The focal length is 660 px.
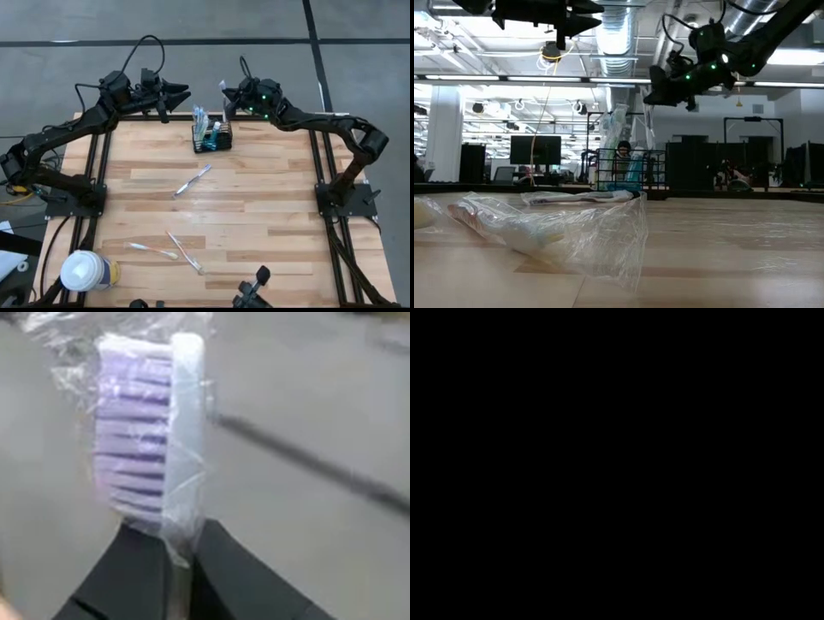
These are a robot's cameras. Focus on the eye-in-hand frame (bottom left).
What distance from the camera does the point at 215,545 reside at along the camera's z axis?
0.094 meters

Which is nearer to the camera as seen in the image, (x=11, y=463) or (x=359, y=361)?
(x=11, y=463)

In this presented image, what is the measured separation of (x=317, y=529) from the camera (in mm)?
1896

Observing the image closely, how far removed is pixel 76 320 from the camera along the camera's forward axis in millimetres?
101

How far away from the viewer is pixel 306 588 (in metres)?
1.704

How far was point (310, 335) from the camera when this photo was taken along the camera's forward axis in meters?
2.995

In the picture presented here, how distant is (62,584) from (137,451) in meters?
1.623

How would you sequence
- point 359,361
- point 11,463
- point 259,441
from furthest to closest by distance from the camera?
point 359,361, point 259,441, point 11,463

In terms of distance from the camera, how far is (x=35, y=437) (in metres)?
2.210

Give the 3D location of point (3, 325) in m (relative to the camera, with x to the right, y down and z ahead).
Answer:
(-0.957, -0.666, 3.012)

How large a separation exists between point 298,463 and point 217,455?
256mm

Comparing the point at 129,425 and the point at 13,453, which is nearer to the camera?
the point at 129,425

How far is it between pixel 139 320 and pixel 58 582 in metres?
1.633

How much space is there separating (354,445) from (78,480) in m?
0.911

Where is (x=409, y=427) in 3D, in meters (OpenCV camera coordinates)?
(0.682, -0.136, 2.374)

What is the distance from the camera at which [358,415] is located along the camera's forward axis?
7.972 feet

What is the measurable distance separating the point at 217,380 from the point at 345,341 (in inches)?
26.74

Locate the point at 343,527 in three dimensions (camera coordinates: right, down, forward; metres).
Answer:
(0.372, 0.166, 1.910)

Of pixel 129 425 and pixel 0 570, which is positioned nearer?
pixel 129 425

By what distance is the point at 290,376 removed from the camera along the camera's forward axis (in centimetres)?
265.6

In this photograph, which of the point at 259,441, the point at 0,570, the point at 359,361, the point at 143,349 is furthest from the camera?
the point at 359,361

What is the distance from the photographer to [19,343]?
111.88 inches

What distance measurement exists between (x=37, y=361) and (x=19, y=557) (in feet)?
3.953
